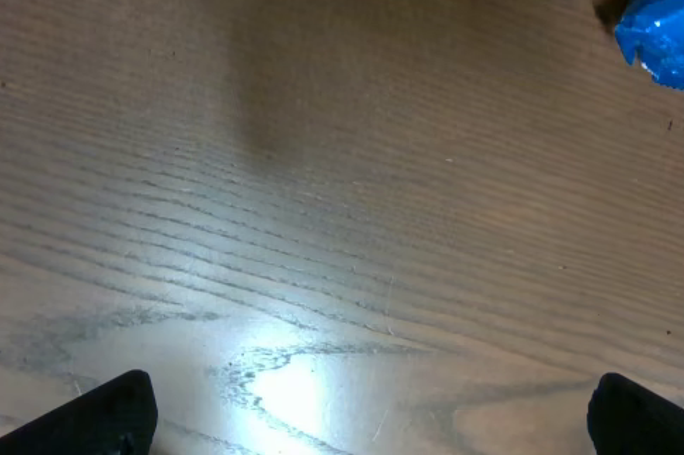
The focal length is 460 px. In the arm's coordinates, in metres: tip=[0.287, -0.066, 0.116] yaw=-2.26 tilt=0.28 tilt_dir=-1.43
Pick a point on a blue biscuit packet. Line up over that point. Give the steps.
Blue biscuit packet: at (681, 14)
Spot straight below the gripper: (316, 240)
Error right in the picture ≈ 0.145 m
Error up in the picture ≈ 0.099 m
Picture right, in the arm's axes = (cos(yaw), sin(yaw)) = (cos(-2.26), sin(-2.26)) = (-0.636, -0.772)
Picture up, in the arm's axes = (-sin(yaw), cos(yaw)) = (0.772, -0.636)
Move = error right × picture right + error up × picture up = 0.145 × (-0.636, -0.772) + 0.099 × (0.772, -0.636) = (-0.016, -0.175) m
Target = tip + move = (0.287, -0.066) + (-0.016, -0.175) = (0.271, -0.241) m
Length of the move = √((-0.016)² + (-0.175)²) = 0.176 m
Lined up already (within 0.02 m)? 0.176 ≥ 0.02, so no
